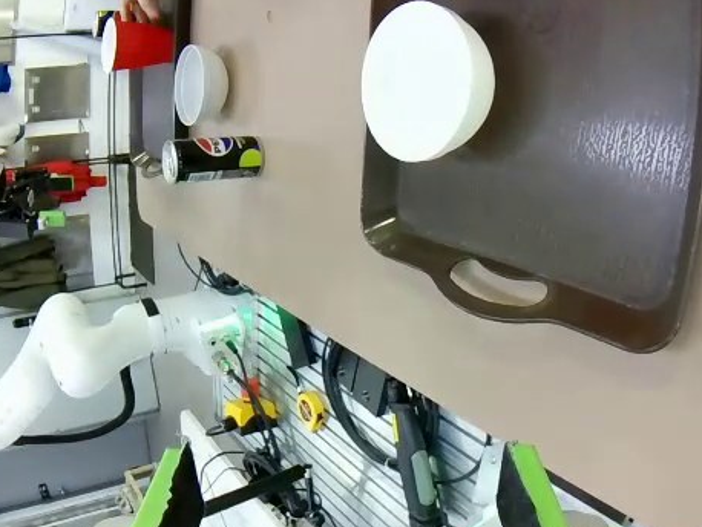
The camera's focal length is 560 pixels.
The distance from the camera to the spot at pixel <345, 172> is 54.0 centimeters.
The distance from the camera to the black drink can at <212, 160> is 62.8 centimeters.
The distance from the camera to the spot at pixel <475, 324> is 42.9 centimeters.
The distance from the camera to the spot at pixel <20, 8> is 331.6 centimeters.
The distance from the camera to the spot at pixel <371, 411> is 77.9 centimeters.
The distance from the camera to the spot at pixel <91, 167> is 408.3 centimeters.
